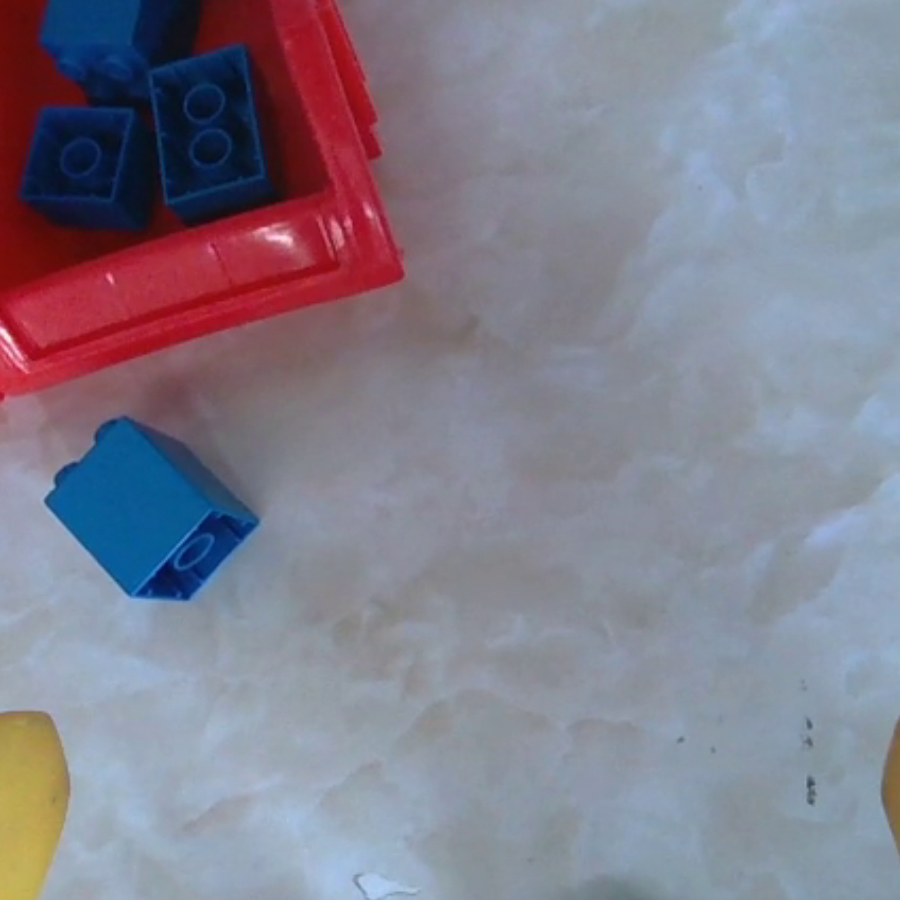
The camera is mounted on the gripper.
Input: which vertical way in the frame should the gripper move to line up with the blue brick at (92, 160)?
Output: up
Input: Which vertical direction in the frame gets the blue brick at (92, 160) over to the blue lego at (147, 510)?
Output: down
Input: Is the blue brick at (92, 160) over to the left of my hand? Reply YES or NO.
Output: YES
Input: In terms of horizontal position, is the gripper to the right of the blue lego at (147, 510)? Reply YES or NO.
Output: YES
